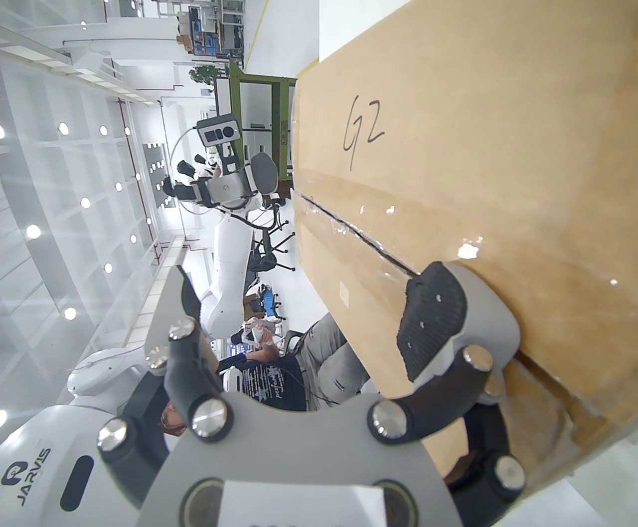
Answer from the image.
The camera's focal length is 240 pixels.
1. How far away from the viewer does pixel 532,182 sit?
6.4 cm
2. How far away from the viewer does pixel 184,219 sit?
589.1 cm
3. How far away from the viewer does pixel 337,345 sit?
104.1 cm
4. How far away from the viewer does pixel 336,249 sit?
20.8 cm
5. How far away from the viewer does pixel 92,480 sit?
28.4 cm
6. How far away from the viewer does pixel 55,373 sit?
334.7 cm
